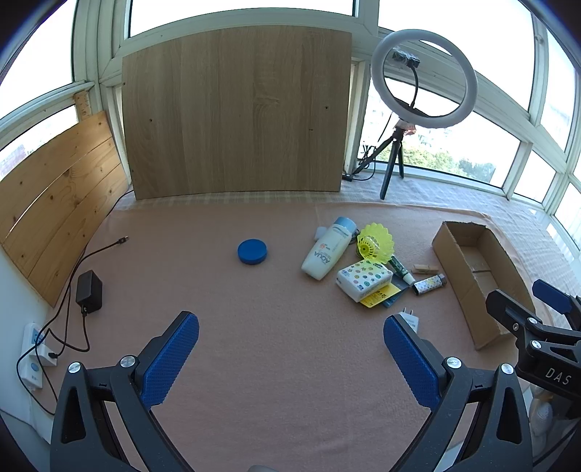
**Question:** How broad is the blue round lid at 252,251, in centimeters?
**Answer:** 4.9 cm

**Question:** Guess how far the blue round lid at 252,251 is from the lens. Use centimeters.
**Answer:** 35.8 cm

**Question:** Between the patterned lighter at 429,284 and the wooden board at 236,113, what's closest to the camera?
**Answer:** the patterned lighter

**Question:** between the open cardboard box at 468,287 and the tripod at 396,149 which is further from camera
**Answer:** the tripod

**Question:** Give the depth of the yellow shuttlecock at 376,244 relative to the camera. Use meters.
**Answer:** 0.341 m

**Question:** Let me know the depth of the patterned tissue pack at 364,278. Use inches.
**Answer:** 12.2 in

